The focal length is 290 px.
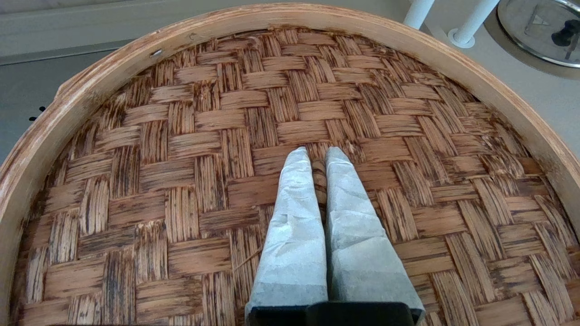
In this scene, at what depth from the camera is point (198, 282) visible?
10.7 cm

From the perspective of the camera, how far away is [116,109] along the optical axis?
144 millimetres

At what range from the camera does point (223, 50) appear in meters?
0.17

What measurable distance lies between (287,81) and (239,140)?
0.05 m

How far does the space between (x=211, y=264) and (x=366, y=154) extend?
0.09 metres

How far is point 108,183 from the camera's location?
0.12 m

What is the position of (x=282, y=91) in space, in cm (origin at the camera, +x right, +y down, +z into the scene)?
(-0.5, -4.0, 16.1)

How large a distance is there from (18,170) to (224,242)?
0.282ft

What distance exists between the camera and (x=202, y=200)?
0.391 ft

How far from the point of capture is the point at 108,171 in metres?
0.12

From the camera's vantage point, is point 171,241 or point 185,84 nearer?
point 171,241

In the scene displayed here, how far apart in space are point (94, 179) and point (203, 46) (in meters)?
0.10

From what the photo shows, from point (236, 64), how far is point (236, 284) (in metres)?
0.12

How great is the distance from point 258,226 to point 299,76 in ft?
0.31

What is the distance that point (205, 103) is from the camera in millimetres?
152

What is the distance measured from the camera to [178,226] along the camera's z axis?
113 millimetres

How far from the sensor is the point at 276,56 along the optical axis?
0.575 ft

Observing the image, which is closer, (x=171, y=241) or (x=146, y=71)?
(x=171, y=241)

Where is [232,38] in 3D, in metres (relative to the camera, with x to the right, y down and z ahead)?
(-0.036, -0.077, 0.178)

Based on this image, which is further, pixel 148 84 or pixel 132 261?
pixel 148 84

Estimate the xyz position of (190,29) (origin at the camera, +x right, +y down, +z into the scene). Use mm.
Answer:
(-58, -77, 166)
